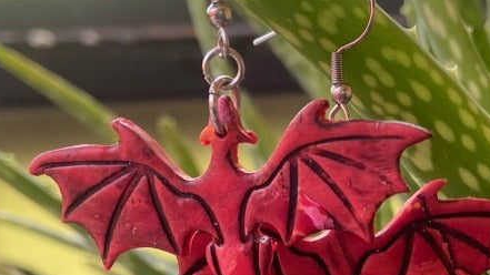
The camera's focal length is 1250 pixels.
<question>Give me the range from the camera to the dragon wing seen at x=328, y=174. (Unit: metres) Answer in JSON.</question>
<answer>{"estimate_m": 0.164}</answer>
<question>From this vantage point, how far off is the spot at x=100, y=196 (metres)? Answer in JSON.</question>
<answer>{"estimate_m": 0.176}</answer>
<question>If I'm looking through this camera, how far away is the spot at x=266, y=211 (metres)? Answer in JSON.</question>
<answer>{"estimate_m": 0.169}</answer>
